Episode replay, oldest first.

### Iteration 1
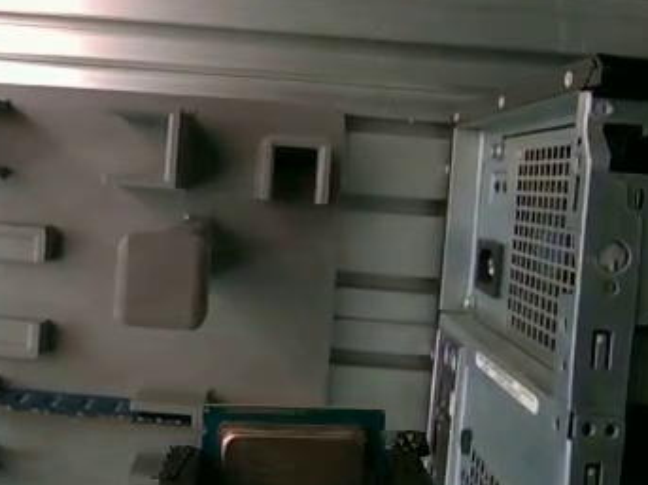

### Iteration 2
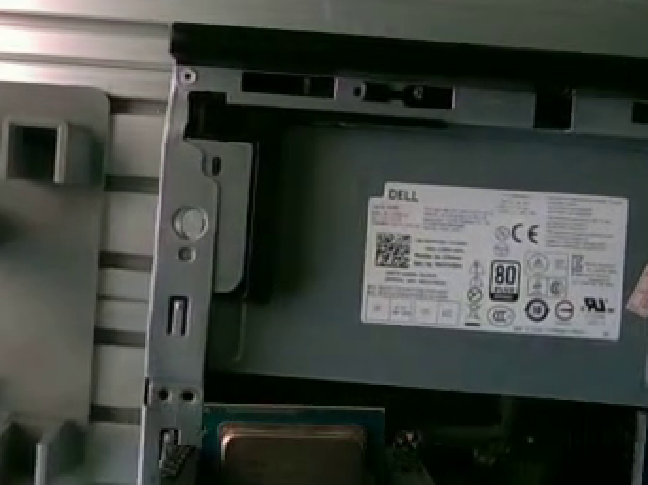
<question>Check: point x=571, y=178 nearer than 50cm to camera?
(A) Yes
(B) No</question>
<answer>A</answer>
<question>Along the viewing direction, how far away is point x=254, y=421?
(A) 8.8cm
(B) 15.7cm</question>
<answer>B</answer>
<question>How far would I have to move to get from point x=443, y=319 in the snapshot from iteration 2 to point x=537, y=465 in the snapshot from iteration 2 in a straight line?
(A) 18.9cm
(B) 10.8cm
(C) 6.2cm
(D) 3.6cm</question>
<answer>A</answer>
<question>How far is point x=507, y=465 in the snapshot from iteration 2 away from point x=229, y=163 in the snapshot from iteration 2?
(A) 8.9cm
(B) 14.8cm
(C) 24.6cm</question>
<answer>C</answer>
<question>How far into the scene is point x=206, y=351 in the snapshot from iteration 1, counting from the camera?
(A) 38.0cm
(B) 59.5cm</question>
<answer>A</answer>
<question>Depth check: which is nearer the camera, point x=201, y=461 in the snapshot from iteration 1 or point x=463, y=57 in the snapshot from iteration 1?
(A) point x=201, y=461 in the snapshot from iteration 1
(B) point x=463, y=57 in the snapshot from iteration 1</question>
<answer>A</answer>
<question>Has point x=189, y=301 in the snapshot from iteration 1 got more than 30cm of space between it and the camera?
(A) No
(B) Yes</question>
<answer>A</answer>
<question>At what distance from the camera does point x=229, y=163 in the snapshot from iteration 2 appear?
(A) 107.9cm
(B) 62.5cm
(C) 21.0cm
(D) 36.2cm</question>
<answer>C</answer>
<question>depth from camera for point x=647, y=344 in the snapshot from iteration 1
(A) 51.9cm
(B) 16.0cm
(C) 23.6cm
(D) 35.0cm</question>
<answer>C</answer>
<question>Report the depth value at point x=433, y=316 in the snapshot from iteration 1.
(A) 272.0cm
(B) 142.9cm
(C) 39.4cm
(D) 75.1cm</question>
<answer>C</answer>
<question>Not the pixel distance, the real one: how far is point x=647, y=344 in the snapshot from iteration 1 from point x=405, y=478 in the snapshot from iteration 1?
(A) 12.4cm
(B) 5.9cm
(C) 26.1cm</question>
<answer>A</answer>
